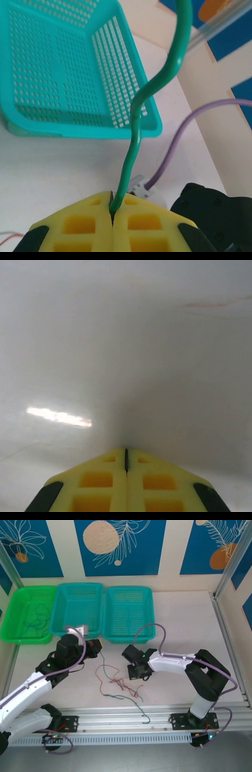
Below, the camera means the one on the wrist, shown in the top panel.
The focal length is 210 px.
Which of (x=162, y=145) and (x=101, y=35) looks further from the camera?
(x=162, y=145)

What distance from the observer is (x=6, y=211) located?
0.242 meters

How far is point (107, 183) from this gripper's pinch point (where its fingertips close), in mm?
283

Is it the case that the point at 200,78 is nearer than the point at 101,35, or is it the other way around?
the point at 101,35

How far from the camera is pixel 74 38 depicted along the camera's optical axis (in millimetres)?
466

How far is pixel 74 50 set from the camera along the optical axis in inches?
17.74

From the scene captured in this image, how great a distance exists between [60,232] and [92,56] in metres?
0.466

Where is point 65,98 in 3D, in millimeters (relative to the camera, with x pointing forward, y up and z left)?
(380, 52, 113)

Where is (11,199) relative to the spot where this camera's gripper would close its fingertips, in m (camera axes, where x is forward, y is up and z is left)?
(0.158, -0.060, 0.141)

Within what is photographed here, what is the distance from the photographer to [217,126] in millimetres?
762

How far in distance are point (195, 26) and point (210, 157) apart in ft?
1.546

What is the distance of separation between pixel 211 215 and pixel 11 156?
0.250 m

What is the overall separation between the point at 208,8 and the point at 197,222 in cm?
74.4

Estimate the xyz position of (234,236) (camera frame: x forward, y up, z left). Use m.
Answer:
(0.149, -0.077, -0.075)

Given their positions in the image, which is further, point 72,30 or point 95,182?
point 72,30

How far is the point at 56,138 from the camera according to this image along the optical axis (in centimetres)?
33.3

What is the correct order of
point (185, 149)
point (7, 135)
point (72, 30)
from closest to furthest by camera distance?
point (7, 135)
point (72, 30)
point (185, 149)

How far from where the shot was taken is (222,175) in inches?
29.11

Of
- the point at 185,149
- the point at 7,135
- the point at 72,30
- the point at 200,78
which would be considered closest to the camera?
the point at 7,135

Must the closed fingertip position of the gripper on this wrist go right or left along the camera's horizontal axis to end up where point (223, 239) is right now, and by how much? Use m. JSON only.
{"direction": "right", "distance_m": 0.075}

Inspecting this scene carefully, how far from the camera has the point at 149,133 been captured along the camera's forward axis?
13.24 inches

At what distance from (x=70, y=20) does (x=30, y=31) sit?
0.362ft

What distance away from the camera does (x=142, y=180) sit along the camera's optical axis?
11.04 inches

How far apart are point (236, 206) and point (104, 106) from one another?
317mm

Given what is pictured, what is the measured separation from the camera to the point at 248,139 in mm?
694

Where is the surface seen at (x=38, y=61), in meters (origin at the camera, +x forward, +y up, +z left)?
(0.372, 0.120, 0.163)

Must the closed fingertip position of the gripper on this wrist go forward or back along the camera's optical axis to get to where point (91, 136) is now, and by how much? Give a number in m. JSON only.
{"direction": "forward", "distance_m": 0.159}
